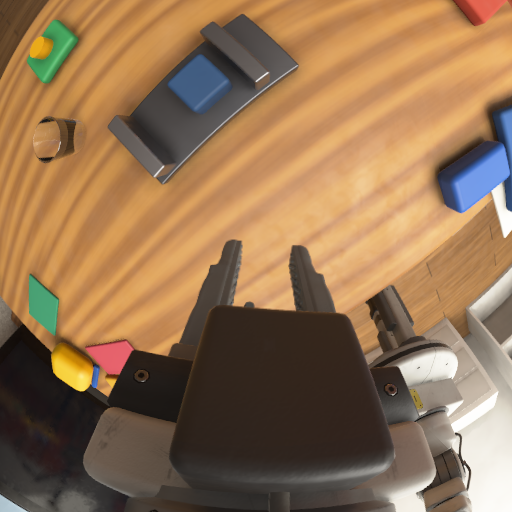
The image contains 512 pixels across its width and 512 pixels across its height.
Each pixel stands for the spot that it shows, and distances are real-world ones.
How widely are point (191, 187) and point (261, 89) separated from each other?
149 mm

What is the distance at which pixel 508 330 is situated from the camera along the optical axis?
1098 millimetres

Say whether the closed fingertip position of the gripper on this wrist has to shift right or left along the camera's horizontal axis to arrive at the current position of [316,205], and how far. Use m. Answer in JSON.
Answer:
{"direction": "right", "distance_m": 0.071}

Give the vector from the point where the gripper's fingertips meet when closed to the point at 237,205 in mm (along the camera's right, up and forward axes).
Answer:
(-31, 63, 137)

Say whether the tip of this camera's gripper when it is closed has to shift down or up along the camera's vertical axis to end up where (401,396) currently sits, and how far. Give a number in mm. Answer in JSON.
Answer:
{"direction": "down", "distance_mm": 40}

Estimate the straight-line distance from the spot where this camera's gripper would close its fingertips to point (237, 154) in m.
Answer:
0.166

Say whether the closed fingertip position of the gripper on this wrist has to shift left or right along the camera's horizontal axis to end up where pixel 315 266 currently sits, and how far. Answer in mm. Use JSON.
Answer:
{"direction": "right", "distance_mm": 78}

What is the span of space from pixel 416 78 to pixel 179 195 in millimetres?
363

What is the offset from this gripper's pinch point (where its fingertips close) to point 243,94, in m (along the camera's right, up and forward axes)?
(-0.021, 0.178, 0.061)

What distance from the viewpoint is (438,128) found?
239 millimetres

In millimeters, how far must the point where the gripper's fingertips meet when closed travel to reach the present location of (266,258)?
169

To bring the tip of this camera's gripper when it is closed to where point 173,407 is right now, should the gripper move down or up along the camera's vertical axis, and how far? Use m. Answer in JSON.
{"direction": "down", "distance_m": 0.037}

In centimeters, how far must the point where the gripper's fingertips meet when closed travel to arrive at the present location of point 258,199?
15.0

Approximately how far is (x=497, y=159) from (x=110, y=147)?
1.814 feet

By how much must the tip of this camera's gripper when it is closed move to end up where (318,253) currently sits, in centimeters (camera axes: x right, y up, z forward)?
(8.0, 0.2, 16.2)

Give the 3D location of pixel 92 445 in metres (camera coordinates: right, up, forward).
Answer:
(-0.035, -0.041, 0.032)

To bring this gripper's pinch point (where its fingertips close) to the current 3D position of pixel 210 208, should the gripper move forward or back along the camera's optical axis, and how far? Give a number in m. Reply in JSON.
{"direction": "forward", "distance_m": 0.140}

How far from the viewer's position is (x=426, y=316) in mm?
1357

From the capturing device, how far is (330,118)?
252 mm

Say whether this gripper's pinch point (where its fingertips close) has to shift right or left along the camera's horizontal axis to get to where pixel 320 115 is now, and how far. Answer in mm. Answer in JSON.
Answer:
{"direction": "right", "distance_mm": 70}
